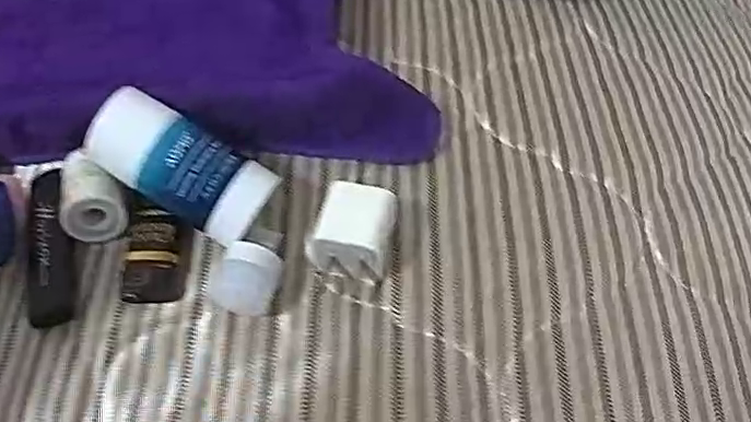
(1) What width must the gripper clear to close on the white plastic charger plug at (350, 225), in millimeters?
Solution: 31 mm.
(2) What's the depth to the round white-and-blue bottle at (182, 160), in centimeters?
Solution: 25.7 cm.
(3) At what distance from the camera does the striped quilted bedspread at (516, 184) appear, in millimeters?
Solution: 292 mm.
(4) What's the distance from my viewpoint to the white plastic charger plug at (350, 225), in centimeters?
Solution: 25.9 cm.
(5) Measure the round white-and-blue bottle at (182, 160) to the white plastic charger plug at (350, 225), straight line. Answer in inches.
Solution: 2.8 in.
